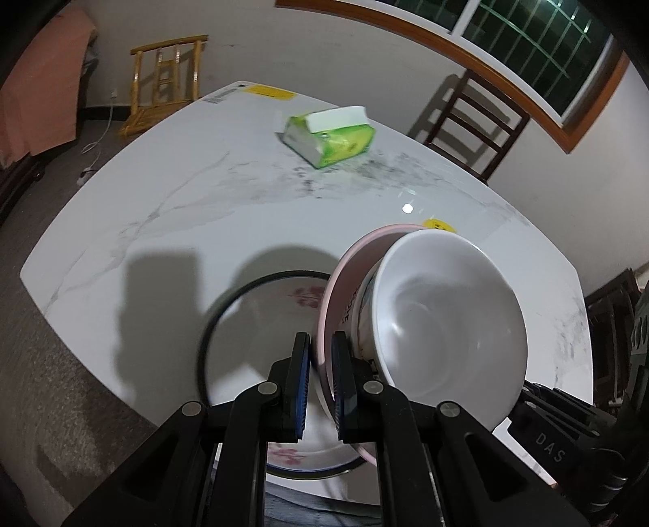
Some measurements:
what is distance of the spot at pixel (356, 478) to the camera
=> 7.3 inches
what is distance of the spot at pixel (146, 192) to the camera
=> 11.0 inches
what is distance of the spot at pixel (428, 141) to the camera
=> 35.2 inches
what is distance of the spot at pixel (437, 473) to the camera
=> 1.9 inches
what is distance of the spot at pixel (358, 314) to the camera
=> 4.2 inches
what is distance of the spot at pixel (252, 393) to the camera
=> 2.8 inches
